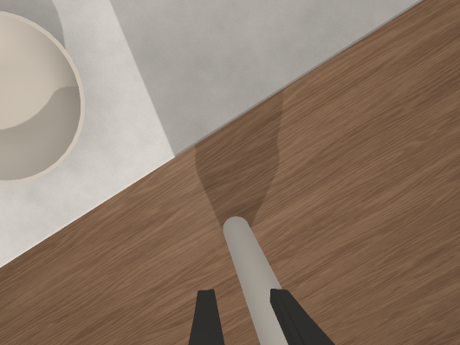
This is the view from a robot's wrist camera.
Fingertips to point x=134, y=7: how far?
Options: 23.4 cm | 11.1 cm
23.4 cm
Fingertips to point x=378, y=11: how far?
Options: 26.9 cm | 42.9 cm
26.9 cm
